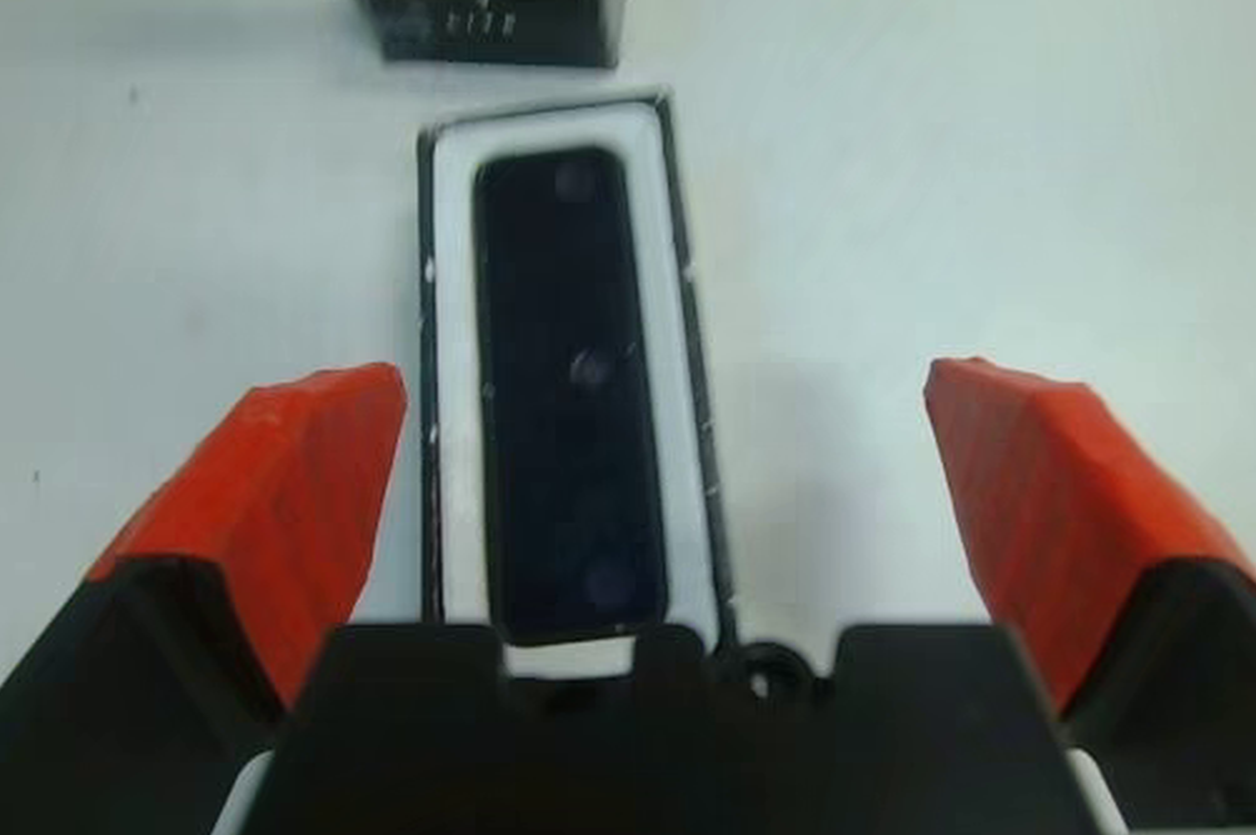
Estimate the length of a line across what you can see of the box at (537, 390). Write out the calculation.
Actual size: about 4.7 cm
Edge pixels: (421, 404), (702, 371)
Apparent size = sqrt((702 - 421)^2 + (404 - 371)^2) = 283 px
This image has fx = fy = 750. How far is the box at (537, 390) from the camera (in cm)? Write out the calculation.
Depth = focal length * actual size / apparent size = 750 * 4.7 / 283 = 12.5 cm
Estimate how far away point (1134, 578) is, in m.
0.074
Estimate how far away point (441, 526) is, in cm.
12.0
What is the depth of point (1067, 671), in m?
0.085
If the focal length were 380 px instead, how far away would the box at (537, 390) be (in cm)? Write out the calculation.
Depth = focal length * actual size / apparent size = 380 * 4.7 / 283 = 6.3 cm
